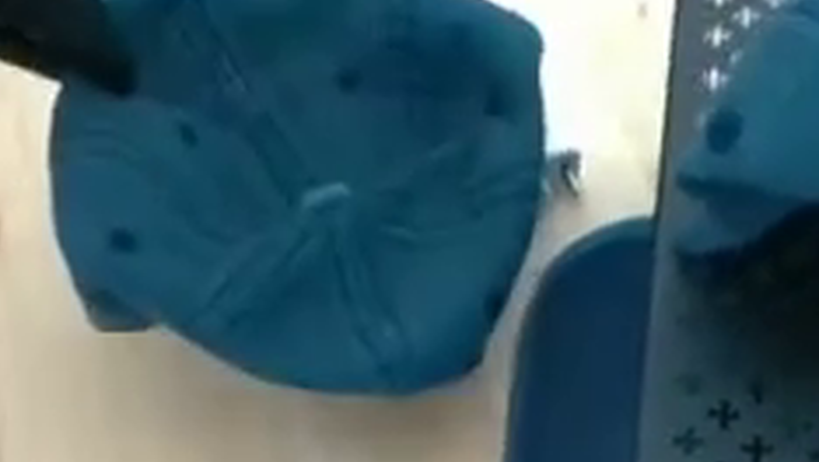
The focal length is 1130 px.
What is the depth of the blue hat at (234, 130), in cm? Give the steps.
True span ≈ 16.2 cm
Edge pixels: (59, 101), (539, 181)
Span in the image = √((539 − 59)² + (181 − 101)²) = 487 px
Depth = focal length × true span / span in the image = 1130 × 16.2 / 487 = 37.6 cm
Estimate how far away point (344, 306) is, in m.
0.387
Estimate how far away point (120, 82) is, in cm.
36.1
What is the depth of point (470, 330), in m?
0.398
